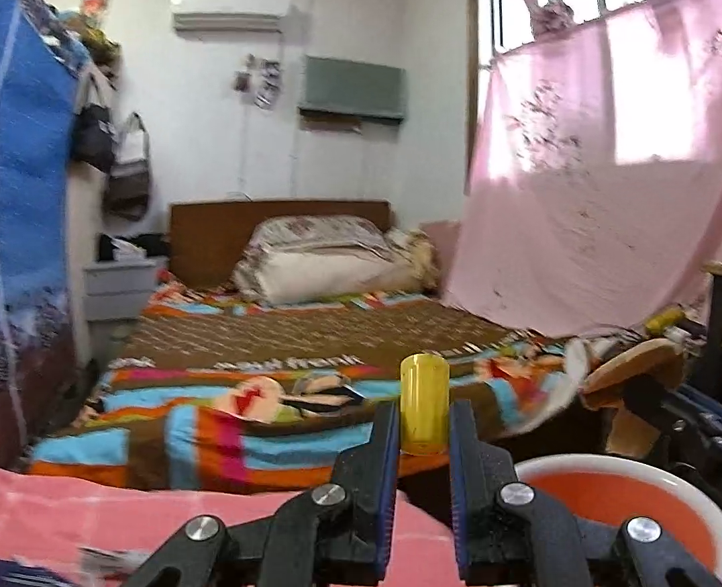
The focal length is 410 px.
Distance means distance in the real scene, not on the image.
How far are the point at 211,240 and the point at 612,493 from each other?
234.8 cm

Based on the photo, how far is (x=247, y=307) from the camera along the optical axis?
74.05 inches

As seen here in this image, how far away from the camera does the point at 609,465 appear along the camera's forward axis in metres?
0.393

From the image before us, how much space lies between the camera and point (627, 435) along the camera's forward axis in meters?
0.157

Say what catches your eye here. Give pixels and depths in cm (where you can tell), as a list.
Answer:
- striped blanket [294, 382]: 91.8 cm
- small yellow cylinder [423, 402]: 11.6 cm
- blue wrapper [25, 584]
- pink curtain [623, 188]: 108.4 cm

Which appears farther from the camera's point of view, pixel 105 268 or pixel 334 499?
pixel 105 268

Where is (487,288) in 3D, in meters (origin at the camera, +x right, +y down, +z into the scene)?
(0.536, -0.024, 1.700)

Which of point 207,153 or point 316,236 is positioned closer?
point 316,236

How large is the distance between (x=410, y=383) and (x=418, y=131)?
2.580 m

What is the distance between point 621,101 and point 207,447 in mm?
1467

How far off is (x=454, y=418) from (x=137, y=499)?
0.349 meters

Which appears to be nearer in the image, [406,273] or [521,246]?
[521,246]

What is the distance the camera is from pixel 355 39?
2.542 meters

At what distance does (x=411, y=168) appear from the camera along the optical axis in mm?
2564

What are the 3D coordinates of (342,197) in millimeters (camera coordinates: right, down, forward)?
(-131, -631, 2685)

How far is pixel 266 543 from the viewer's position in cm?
6.5

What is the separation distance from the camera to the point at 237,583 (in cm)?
6.4

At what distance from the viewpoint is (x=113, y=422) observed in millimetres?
582
